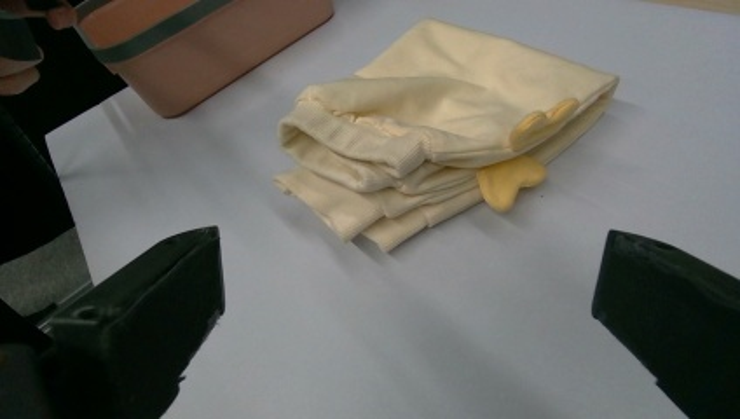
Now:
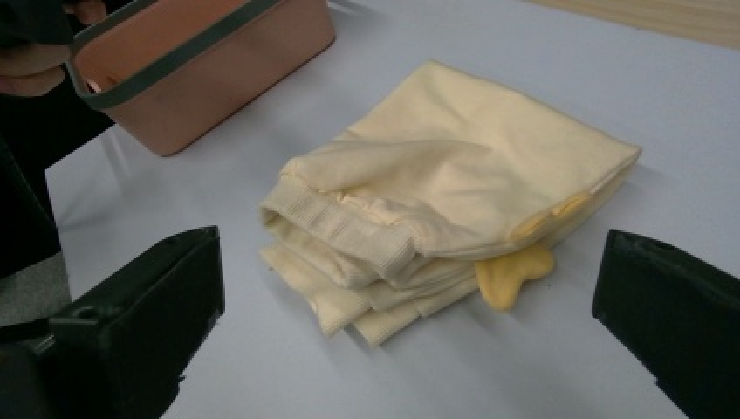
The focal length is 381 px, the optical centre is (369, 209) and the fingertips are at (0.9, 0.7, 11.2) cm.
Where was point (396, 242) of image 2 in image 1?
[408, 145]
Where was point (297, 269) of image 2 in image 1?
[313, 189]
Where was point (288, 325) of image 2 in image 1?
[302, 246]
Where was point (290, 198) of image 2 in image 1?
[309, 116]
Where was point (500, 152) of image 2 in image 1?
[493, 89]
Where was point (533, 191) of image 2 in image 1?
[526, 111]
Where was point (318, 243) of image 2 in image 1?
[334, 158]
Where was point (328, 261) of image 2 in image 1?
[344, 171]
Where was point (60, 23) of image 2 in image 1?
out of view
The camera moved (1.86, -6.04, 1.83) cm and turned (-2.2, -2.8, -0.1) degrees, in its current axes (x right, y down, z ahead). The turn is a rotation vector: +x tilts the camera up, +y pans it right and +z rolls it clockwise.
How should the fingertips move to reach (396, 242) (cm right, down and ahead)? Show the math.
In image 1: (408, 145)
Lens distortion: small
With the camera's turn undone = (408, 145) rotated by (2.2, 2.8, 0.1) degrees = (427, 129)
Parallax in y = 129 − 242 = -113 px
Pixels from centre = 129 − 209 = -80 px
Depth = (focal length × move down − pixels from centre × move ahead) ÷ parallax = (381 × (-6.04) − (-80) × 1.83) ÷ (-113) = (-2301.24 − (-146.4)) ÷ (-113) = -2154.84 ÷ (-113) = 19.1 cm
Right of the camera = (x − centre x) × depth ÷ focal length = (396 − 369) × 19.1 ÷ 381 = 1.4 cm
Down from the camera = (y − centre y) × depth ÷ focal length = (242 − 209) × 19.1 ÷ 381 = 1.7 cm
Offset = (right, down, depth) − fingertips = (1.4, 1.7, 19.1) − (0.9, 0.7, 11.2) = (0.5, 1.0, 7.9) cm
Between the fingers? no
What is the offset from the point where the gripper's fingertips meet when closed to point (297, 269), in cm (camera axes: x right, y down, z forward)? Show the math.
In image 1: (313, 189)
Lens distortion: small
With the camera's turn undone = (313, 189) rotated by (2.2, 2.8, 0.1) degrees = (332, 174)
Parallax in y = 174 − 269 = -95 px
Pixels from centre = 174 − 209 = -35 px
Depth = (focal length × move down − pixels from centre × move ahead) ÷ parallax = (381 × (-6.04) − (-35) × 1.83) ÷ (-95) = (-2301.24 − (-64.05)) ÷ (-95) = -2237.19 ÷ (-95) = 23.5 cm
Right of the camera = (x − centre x) × depth ÷ focal length = (297 − 369) × 23.5 ÷ 381 = -4.4 cm
Down from the camera = (y − centre y) × depth ÷ focal length = (269 − 209) × 23.5 ÷ 381 = 3.7 cm
Offset = (right, down, depth) − fingertips = (-4.4, 3.7, 23.5) − (0.9, 0.7, 11.2) = (-5.3, 3.0, 12.3) cm
Between the fingers? no
